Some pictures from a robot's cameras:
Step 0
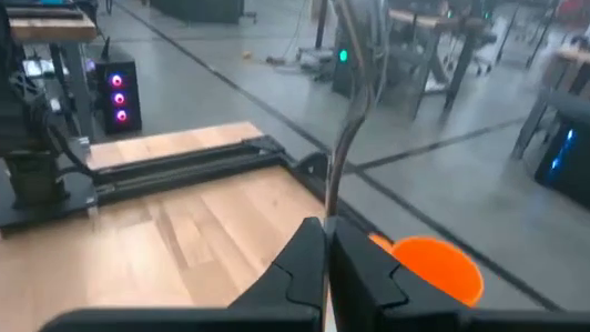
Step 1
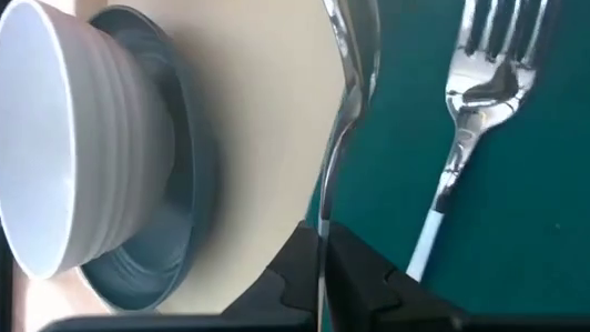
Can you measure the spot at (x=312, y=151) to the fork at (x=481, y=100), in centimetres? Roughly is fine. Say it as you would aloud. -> eight centimetres
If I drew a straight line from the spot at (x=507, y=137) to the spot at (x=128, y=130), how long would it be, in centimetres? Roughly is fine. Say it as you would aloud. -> sixteen centimetres
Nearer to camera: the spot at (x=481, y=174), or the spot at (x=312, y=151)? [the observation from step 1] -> the spot at (x=481, y=174)
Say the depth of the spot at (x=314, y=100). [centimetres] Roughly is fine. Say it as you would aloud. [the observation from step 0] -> three hundred forty-six centimetres
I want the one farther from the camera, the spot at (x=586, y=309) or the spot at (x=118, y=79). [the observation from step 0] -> the spot at (x=118, y=79)
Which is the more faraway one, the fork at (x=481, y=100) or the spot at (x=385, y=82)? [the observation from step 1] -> the spot at (x=385, y=82)
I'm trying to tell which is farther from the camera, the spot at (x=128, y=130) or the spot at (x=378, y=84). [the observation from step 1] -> the spot at (x=128, y=130)
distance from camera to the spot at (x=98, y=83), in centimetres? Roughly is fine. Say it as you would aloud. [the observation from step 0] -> two hundred twenty-nine centimetres
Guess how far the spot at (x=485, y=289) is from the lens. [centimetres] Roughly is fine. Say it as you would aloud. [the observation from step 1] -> eleven centimetres
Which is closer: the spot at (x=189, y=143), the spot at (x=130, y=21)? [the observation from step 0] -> the spot at (x=189, y=143)
